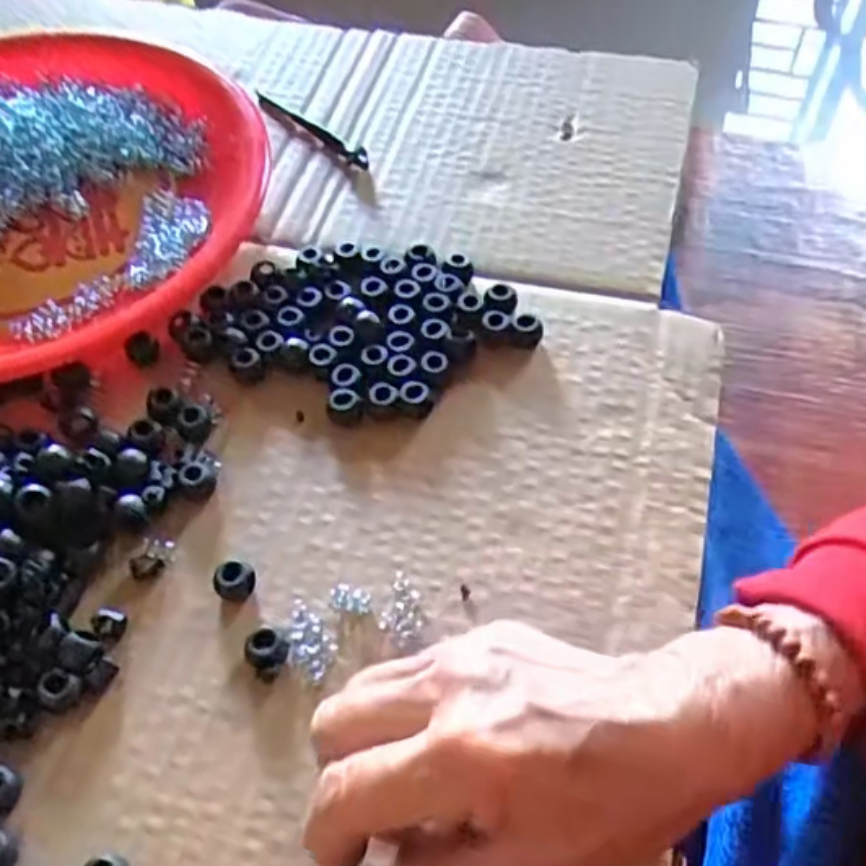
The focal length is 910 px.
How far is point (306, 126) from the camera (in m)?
0.51
